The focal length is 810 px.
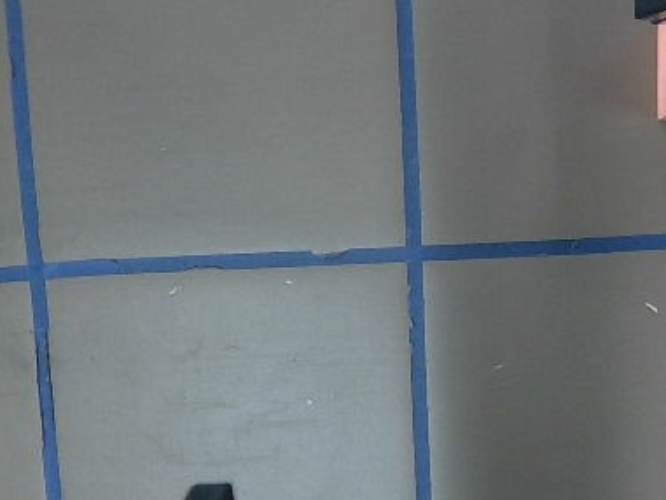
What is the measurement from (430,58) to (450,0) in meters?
0.037

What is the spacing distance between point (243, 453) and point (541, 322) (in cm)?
20.6

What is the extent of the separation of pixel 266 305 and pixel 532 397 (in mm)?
177

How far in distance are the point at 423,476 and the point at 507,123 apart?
228 millimetres

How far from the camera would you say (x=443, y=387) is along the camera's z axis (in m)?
0.503

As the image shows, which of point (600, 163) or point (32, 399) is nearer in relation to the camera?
point (600, 163)

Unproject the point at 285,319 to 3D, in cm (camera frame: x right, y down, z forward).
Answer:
(-3.0, 4.4, 51.5)

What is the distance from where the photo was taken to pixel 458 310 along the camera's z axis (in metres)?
0.503

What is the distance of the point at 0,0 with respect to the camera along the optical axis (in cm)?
53.7

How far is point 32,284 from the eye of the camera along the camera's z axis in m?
0.533

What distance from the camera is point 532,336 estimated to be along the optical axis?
19.57 inches

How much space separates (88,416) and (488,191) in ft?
0.956

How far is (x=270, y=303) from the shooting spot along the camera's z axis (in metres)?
0.516

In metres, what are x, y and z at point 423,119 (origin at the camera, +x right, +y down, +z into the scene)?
(0.057, -0.081, 0.507)

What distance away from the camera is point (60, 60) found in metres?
0.532

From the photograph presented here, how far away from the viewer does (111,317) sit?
0.527 m

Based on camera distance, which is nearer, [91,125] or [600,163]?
[600,163]

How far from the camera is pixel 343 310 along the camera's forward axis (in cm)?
51.1

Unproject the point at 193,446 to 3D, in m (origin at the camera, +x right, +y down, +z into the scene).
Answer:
(-0.089, 0.126, 0.520)

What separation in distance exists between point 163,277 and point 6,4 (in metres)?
0.195
